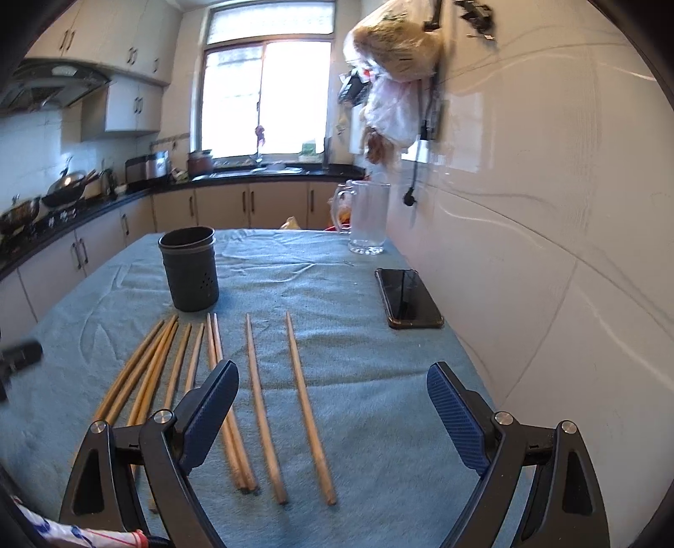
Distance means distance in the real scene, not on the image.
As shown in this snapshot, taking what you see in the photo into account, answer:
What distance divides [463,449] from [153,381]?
269 mm

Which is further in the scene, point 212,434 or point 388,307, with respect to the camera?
point 388,307

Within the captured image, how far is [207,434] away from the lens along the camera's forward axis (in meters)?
0.072

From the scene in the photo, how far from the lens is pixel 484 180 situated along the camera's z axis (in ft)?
1.272

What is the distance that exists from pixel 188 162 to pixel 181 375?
1.976 m

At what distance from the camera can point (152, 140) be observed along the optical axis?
1562 millimetres

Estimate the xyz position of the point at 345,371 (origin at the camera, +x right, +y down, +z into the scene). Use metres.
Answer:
(0.014, 0.083, 0.259)

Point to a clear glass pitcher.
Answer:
(367, 219)

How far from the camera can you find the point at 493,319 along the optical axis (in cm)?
38.8

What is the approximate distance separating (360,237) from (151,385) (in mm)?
470

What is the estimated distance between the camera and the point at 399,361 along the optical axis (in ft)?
0.897

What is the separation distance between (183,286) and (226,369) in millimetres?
260

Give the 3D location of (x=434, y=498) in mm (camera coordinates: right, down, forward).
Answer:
(77, 156, 137)

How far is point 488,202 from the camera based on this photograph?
387 millimetres

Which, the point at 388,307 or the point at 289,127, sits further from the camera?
the point at 289,127

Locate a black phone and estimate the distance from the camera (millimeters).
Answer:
(407,298), 376 millimeters

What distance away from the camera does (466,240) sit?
0.469 metres

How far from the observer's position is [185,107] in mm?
1485

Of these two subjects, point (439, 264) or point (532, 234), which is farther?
point (439, 264)
